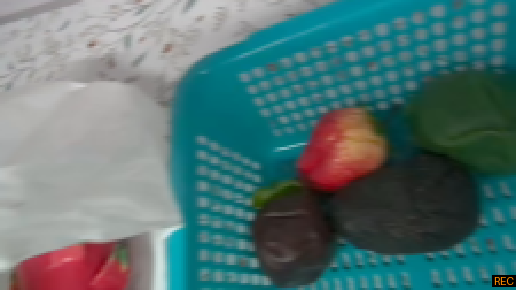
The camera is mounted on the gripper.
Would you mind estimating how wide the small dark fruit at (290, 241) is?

53 millimetres

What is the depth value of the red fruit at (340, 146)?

260 millimetres

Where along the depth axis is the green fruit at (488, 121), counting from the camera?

215 millimetres

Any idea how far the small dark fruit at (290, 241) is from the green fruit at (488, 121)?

134 millimetres

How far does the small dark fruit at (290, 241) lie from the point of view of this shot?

244 millimetres

